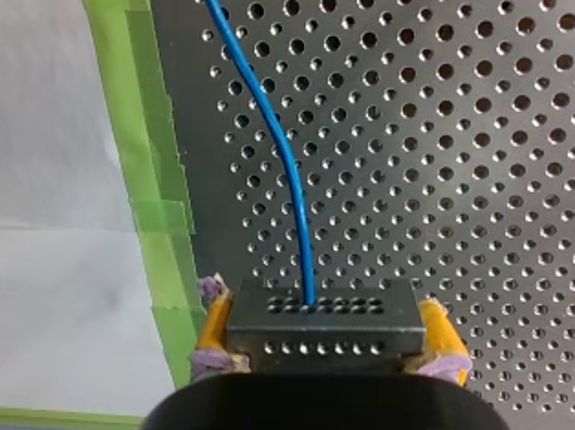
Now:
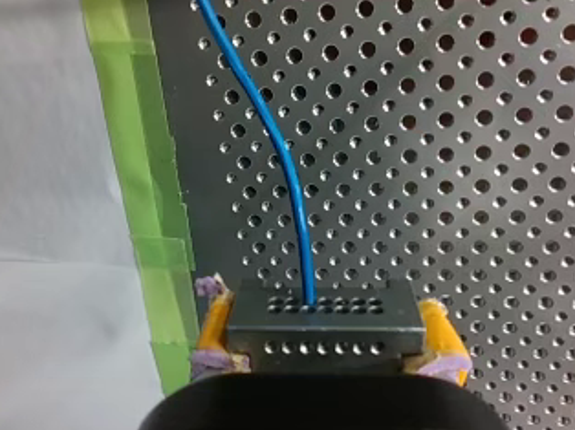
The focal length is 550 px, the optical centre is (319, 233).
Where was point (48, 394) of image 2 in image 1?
[51, 363]
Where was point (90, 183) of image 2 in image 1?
[87, 146]
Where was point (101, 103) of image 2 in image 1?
[96, 62]
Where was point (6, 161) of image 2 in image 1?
[2, 126]
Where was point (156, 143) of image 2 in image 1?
[153, 103]
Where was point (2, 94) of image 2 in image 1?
out of view
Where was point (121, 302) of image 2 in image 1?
[122, 268]
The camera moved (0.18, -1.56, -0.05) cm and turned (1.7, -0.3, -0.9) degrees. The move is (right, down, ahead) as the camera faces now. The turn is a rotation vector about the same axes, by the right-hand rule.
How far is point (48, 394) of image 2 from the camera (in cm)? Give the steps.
In image 1: (51, 363)
Lens distortion: small
With the camera's turn undone = (51, 363) rotated by (-1.7, 0.3, 0.9) degrees = (50, 376)
Parallax in y = 376 - 394 = -18 px
Pixels from centre = 376 - 233 = 143 px
Depth = (focal length * move down - pixels from centre * move ahead) / parallax = (550 * (-1.56) - 143 * (-0.05)) / (-18) = (-858 - (-7.15)) / (-18) = -850.85 / (-18) = 47.3 cm
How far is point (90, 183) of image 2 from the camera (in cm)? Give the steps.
In image 1: (87, 146)
Lens distortion: small
With the camera's turn undone = (87, 146) rotated by (-1.7, 0.3, 0.9) degrees = (93, 159)
Parallax in y = 159 - 183 = -24 px
Pixels from centre = 159 - 233 = -74 px
Depth = (focal length * move down - pixels from centre * move ahead) / parallax = (550 * (-1.56) - (-74) * (-0.05)) / (-24) = (-858 - 3.7) / (-24) = -861.7 / (-24) = 35.9 cm
